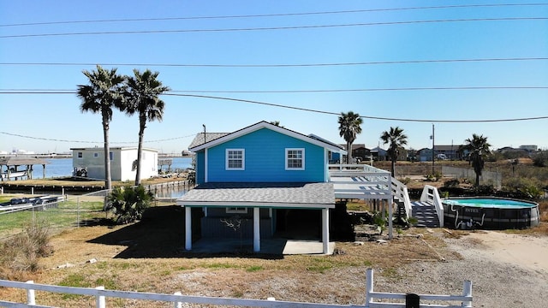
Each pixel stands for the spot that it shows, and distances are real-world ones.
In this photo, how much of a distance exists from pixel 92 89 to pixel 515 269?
31139mm

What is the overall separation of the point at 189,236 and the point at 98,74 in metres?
21.2

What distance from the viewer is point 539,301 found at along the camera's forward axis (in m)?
9.90

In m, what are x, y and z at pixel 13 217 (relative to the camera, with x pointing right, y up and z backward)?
(-16.26, -3.98, -22.78)

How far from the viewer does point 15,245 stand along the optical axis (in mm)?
12367

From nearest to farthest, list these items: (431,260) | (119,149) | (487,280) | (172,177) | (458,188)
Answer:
(487,280) → (431,260) → (458,188) → (119,149) → (172,177)

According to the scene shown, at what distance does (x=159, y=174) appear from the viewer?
68812 millimetres

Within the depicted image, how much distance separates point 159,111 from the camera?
3419 centimetres

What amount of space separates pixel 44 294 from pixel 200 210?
12301 millimetres

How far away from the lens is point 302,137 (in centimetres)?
1823

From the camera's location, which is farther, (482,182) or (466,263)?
(482,182)

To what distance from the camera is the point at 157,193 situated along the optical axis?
143 ft

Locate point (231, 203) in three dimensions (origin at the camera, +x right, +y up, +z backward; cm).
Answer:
(-179, -207, -1538)

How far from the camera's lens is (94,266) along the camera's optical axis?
41.0 feet

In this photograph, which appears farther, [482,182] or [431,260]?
[482,182]

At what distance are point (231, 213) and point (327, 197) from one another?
548cm

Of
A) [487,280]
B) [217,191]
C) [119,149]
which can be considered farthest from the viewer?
[119,149]

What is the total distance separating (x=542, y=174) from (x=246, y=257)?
42219 mm

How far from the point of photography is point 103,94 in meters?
30.8

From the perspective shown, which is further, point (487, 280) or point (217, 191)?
point (217, 191)

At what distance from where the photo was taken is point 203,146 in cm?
1897

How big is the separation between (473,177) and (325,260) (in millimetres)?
38921

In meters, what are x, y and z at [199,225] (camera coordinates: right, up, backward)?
(-4.13, -3.98, -20.34)
